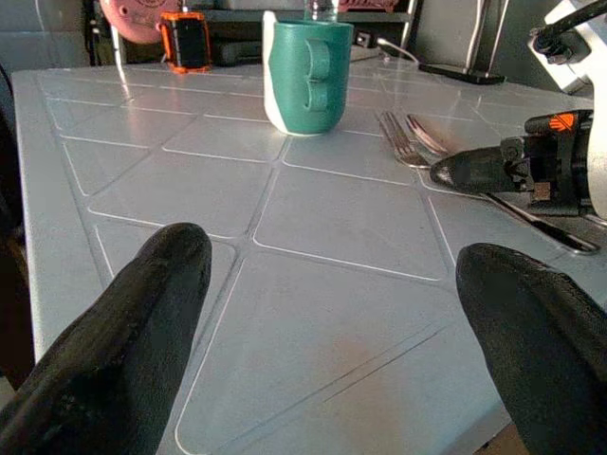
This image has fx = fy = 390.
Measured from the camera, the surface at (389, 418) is 12.3cm away.
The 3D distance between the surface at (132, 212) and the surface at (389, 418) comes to 18.1cm.
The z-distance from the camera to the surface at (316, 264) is 19.1cm.
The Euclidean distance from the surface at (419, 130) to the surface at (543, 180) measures 13.8cm.
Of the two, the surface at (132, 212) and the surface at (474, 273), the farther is the surface at (132, 212).
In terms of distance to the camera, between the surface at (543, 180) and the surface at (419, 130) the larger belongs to the surface at (419, 130).
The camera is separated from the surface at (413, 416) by 12.3cm.
